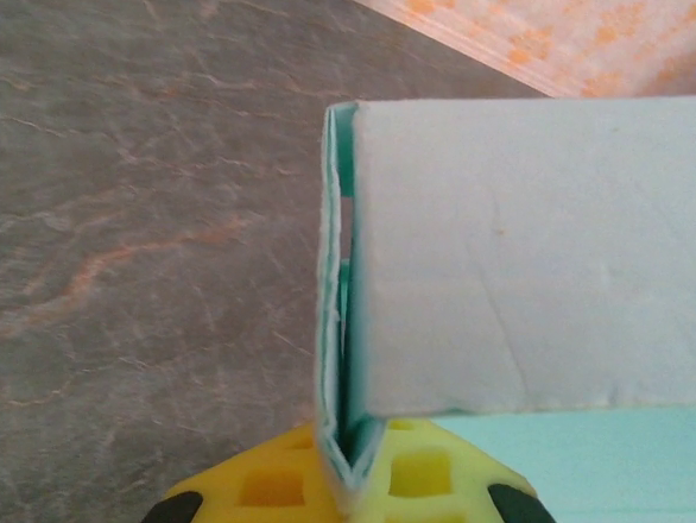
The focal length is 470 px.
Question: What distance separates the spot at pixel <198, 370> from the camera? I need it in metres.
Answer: The range from the camera to the spot at pixel <198, 370> is 0.197 m.

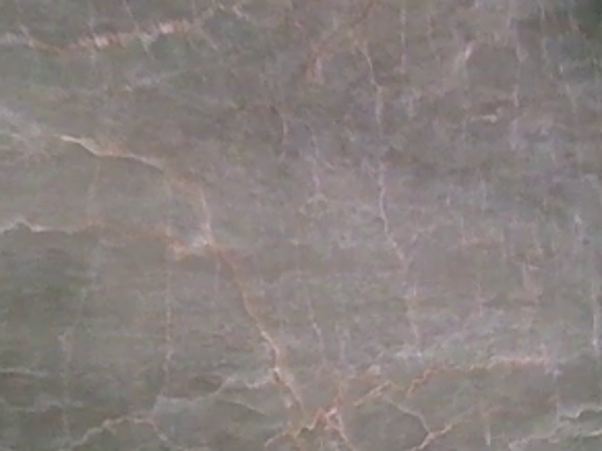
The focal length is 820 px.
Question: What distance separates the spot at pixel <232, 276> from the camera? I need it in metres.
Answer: The range from the camera to the spot at pixel <232, 276> is 0.199 m.

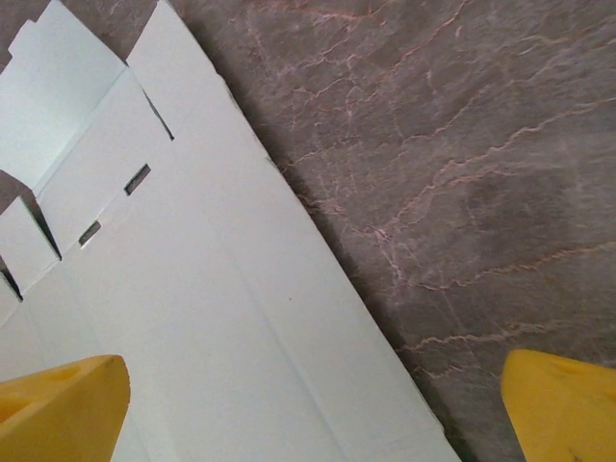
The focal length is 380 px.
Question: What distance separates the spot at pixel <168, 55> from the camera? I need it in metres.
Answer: The range from the camera to the spot at pixel <168, 55> is 0.163 m.

